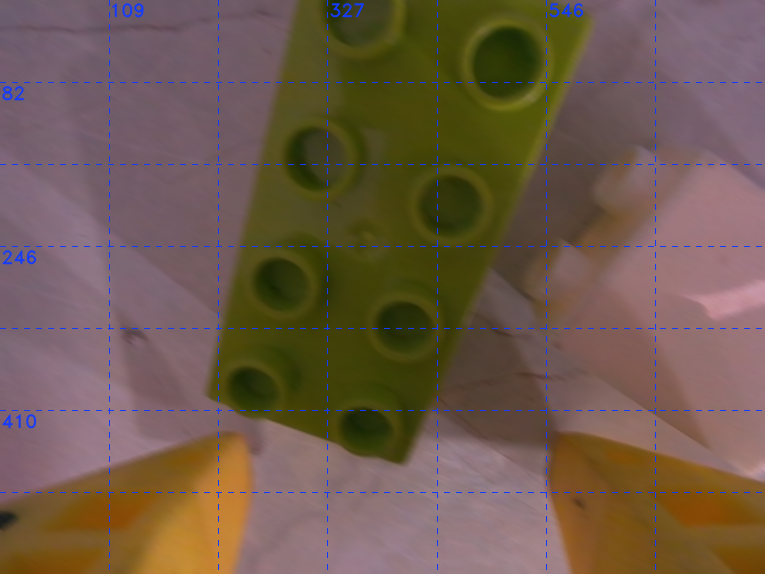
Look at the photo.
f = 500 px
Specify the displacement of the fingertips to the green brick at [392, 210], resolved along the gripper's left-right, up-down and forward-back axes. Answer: 0.1cm left, then 5.1cm up, then 0.5cm back
